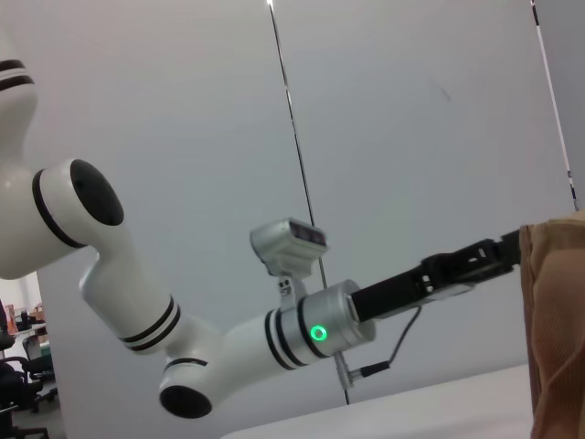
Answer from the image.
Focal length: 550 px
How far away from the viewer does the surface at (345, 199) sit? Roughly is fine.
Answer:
84 cm.
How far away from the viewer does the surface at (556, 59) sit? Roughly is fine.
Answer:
86 cm.
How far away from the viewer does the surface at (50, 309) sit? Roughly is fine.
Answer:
78 cm.
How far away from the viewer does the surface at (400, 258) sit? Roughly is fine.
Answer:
84 cm.
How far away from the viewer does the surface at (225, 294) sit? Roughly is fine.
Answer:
82 cm.
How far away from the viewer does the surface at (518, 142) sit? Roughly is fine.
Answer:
87 cm.
